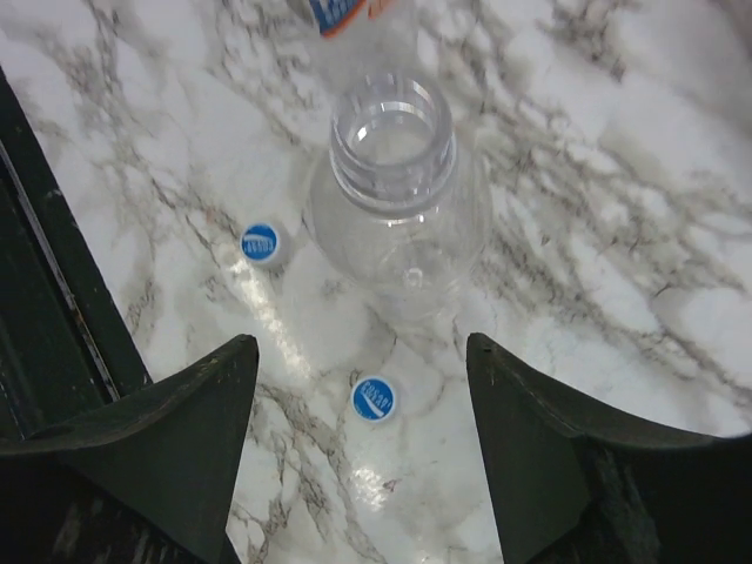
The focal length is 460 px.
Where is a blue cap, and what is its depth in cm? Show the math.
Location: (371, 398)
Edges: (373, 376), (373, 422)
Apparent size = 422 - 376 = 46 px
Real size ≈ 2.7 cm
Distance from the camera = focal length * real size / apparent size = 460 * 2.7 / 46 = 27.0 cm
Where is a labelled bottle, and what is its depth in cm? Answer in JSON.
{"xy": [358, 38], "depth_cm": 25.0}
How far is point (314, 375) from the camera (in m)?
0.303
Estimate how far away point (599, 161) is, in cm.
29.9
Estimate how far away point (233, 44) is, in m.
0.346
